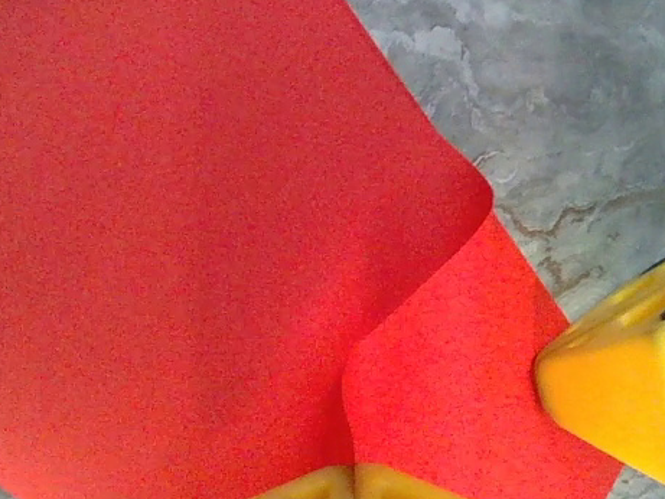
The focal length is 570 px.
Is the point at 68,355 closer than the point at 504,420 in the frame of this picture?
Yes

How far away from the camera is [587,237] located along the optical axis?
5.56 inches

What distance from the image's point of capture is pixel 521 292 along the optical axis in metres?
0.127

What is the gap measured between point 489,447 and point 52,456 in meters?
0.086

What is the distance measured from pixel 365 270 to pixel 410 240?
1.2 cm

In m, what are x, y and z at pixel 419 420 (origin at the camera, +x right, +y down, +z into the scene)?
(0.018, 0.035, 0.112)

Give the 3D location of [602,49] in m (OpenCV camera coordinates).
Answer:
(0.070, -0.052, 0.148)

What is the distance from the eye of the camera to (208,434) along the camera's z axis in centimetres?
9.3

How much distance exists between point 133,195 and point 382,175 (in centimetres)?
4.7

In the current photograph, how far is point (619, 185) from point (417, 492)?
0.109 m

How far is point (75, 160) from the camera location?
86 millimetres

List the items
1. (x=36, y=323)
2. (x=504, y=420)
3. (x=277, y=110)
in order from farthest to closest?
(x=504, y=420)
(x=277, y=110)
(x=36, y=323)

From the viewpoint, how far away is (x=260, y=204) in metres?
0.100

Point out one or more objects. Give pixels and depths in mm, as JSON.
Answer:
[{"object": "red paper", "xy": [136, 227], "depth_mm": 90}]

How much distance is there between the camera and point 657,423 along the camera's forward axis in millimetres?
99

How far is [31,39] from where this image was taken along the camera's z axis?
8.5cm

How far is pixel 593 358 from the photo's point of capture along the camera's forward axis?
0.109m

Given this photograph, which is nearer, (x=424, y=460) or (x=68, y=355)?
(x=68, y=355)
